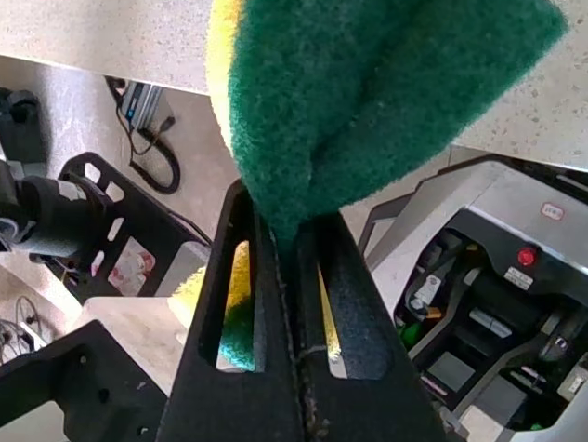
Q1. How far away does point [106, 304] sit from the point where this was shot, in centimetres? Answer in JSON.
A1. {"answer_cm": 37.1}

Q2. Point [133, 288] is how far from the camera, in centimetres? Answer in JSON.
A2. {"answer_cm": 64.6}

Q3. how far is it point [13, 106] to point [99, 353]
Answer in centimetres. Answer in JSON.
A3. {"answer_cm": 219.8}

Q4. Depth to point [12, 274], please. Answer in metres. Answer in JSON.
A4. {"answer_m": 2.953}

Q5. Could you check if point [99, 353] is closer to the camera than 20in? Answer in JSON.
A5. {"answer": true}

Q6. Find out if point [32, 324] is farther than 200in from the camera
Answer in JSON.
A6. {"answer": false}

